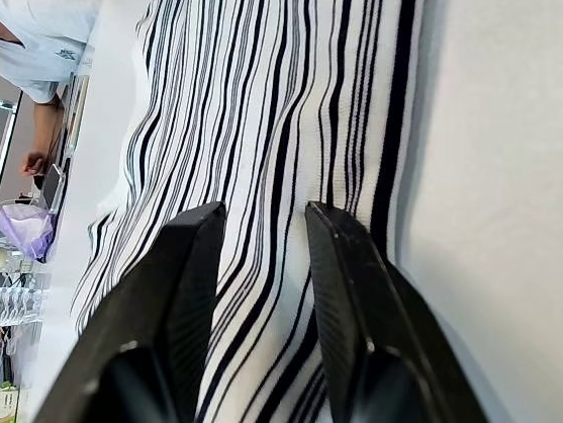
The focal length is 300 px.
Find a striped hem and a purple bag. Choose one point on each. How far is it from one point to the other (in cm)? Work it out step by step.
Striped hem: at (283, 119), depth ~ 12.4 cm
Purple bag: at (22, 225), depth ~ 60.1 cm
Difference across the image ~ 50.8 cm
Depth difference = 60.1 - 12.4 = 47.7 cm
Straight-line distance = sqrt(difference across the image**2 + depth difference**2) = sqrt(50.8**2 + 47.7**2) = 69.7 cm
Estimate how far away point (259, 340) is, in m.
0.106
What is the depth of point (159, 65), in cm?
28.3
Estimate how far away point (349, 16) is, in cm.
10.6
